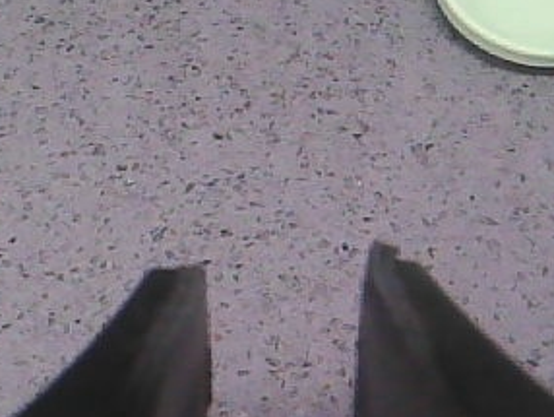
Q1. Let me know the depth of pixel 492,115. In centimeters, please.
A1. 31.0 cm

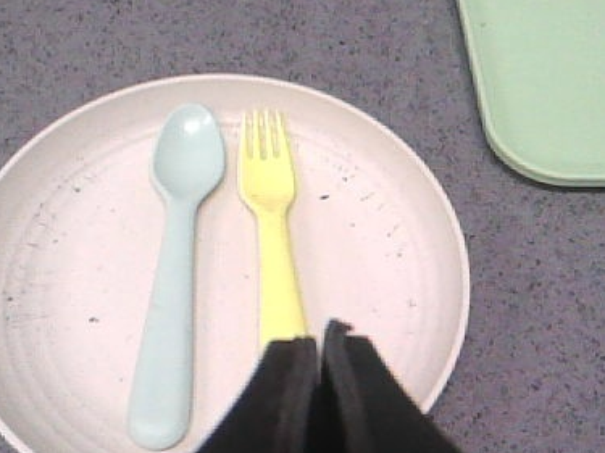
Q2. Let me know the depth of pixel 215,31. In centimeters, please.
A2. 42.4 cm

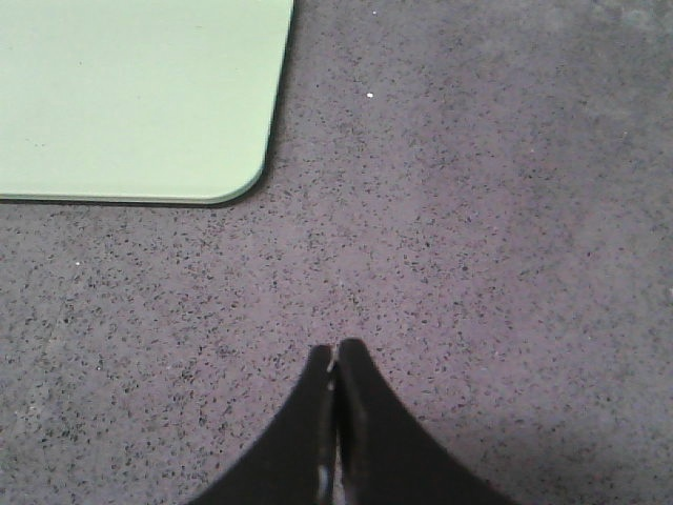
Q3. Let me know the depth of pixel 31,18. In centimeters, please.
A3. 46.6 cm

